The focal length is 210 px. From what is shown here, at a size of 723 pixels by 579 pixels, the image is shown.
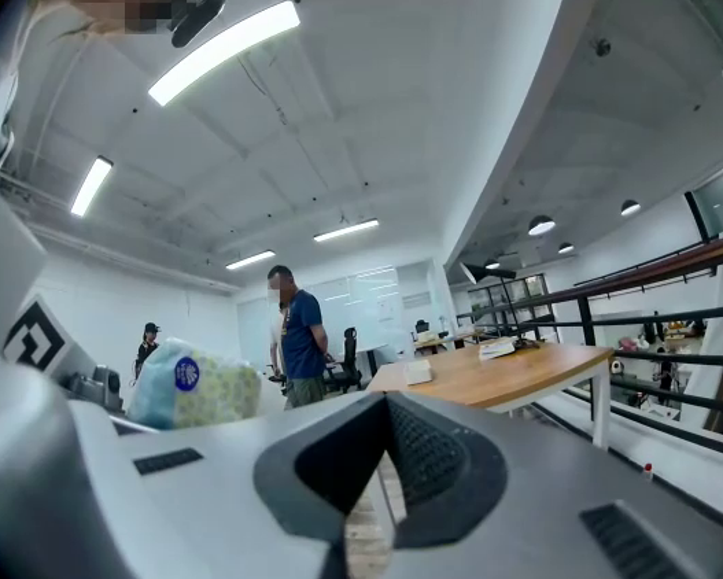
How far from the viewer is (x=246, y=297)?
18.314ft

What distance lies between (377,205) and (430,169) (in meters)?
1.295

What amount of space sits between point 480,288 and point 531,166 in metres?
4.282

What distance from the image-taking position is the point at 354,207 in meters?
4.208

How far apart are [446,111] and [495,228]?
4.454 metres

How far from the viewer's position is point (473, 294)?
6.860 meters

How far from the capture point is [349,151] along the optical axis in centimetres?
300.4

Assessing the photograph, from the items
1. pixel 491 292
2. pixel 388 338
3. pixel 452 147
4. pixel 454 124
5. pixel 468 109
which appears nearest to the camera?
pixel 468 109

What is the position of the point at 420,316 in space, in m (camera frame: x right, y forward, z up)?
(1.834, 6.263, -0.841)

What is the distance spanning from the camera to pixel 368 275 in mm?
4784

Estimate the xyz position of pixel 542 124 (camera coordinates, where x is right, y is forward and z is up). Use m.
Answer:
(2.867, 2.077, 2.723)

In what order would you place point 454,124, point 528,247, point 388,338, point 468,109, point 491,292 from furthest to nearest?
point 491,292, point 528,247, point 388,338, point 454,124, point 468,109

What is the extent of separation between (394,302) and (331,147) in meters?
3.260

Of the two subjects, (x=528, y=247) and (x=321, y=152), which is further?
(x=528, y=247)

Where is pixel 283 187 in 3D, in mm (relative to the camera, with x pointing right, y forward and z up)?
(-1481, 3562, 1896)

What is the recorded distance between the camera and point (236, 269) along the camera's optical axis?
565.6 centimetres

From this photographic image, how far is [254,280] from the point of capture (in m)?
5.576

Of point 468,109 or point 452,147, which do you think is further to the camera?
point 452,147

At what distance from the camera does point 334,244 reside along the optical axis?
16.611ft

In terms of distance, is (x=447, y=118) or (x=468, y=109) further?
(x=447, y=118)

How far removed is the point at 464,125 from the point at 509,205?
3.640 m

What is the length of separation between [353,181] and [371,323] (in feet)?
9.772

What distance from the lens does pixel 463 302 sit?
22.625 ft
